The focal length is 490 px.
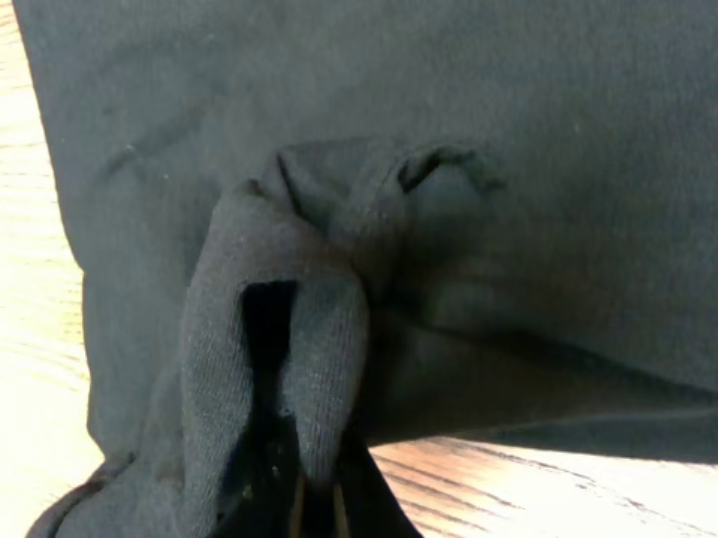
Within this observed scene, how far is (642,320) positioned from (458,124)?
7.1 centimetres

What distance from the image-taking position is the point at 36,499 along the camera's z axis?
0.24 metres

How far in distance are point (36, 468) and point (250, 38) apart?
23.8cm

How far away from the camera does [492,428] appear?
140mm

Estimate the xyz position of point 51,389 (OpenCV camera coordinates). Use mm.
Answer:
(-154, 60, 230)

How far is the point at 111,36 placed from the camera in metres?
0.18

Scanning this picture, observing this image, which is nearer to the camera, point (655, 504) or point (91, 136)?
point (655, 504)

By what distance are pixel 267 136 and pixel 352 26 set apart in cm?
4.5

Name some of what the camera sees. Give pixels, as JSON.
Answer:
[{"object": "black T-shirt", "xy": [290, 344]}]

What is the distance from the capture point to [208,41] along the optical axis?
0.557 ft

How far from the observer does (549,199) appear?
13.5 cm

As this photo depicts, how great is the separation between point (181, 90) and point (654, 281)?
6.37 inches

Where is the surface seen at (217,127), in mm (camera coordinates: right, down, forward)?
(-51, -51, 172)

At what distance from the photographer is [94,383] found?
0.20 m

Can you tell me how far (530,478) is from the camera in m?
0.14

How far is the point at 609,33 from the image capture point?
0.13 metres

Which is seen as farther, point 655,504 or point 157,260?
point 157,260

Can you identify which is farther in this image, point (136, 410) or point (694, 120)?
point (136, 410)
